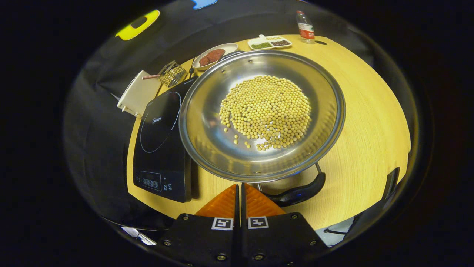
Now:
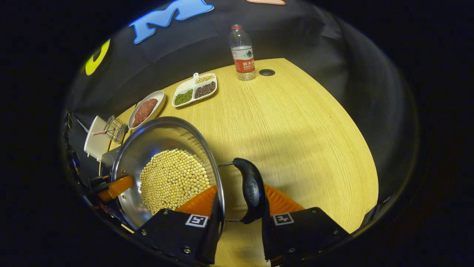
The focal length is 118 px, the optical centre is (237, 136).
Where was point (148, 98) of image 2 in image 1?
[215, 48]
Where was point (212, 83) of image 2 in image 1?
[284, 40]
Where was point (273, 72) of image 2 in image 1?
[325, 43]
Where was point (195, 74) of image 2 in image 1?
[261, 35]
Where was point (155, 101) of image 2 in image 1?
[223, 50]
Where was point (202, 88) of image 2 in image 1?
[276, 42]
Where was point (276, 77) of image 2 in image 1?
[329, 46]
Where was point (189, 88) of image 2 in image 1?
[261, 42]
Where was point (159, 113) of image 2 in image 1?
hidden
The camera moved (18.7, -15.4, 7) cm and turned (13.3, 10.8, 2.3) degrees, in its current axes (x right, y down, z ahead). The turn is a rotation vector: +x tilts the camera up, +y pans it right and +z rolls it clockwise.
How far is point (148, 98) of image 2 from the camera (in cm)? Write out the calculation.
In image 1: (215, 48)
Lens distortion: too large to triangulate
Estimated depth ≈ 40.4 cm
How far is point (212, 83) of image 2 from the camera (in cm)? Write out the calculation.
In image 1: (284, 40)
Lens distortion: too large to triangulate
Estimated depth ≈ 33.7 cm
